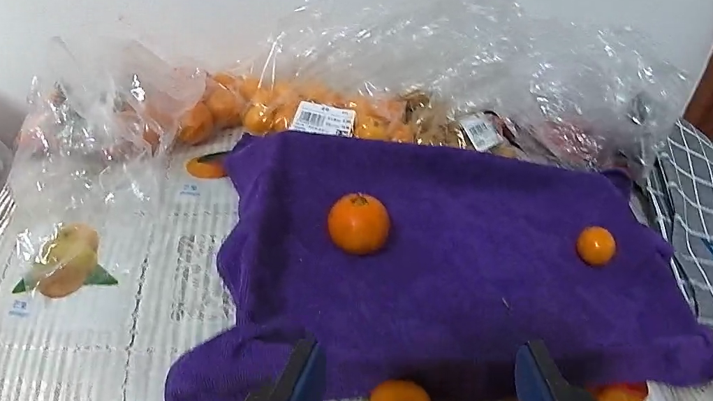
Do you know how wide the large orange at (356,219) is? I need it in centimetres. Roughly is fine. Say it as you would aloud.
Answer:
Four centimetres.
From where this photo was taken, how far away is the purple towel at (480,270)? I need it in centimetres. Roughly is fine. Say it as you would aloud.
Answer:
Thirty-two centimetres.
